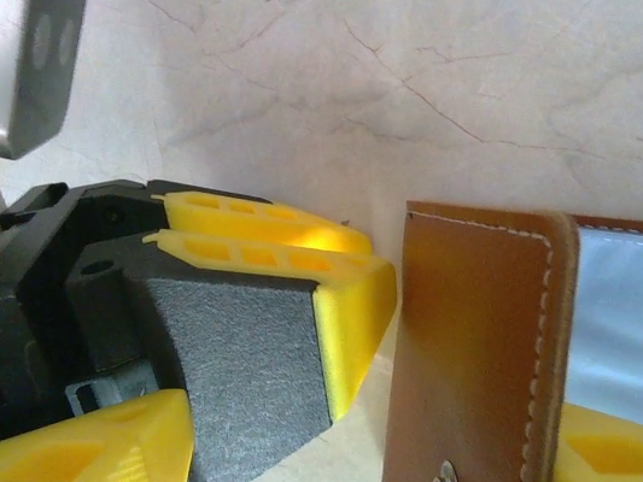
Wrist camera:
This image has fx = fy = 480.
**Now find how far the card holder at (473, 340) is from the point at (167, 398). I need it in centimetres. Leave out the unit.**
5

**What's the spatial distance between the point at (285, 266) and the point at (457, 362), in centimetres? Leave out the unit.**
4

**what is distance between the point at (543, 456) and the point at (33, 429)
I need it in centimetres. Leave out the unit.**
9

